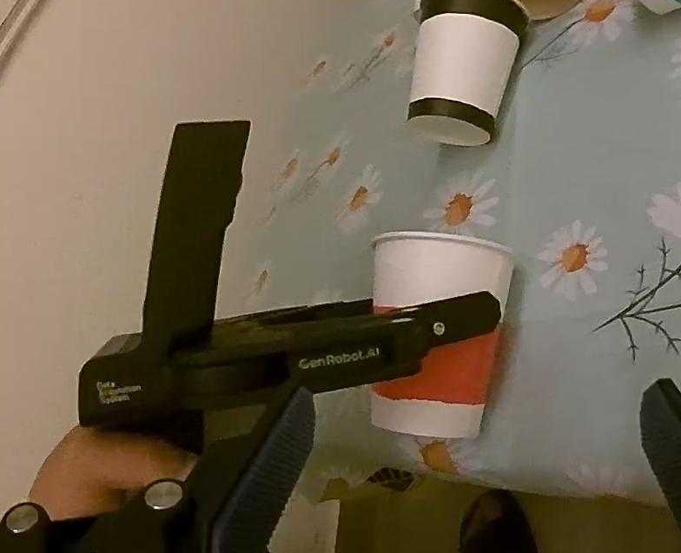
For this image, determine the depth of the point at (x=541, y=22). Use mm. 308mm
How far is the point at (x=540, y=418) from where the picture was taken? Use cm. 22.4cm
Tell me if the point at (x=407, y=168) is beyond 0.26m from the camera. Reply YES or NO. YES
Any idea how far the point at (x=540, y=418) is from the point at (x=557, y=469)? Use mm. 25mm
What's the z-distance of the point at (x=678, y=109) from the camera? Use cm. 20.1cm
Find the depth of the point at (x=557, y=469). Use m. 0.208m
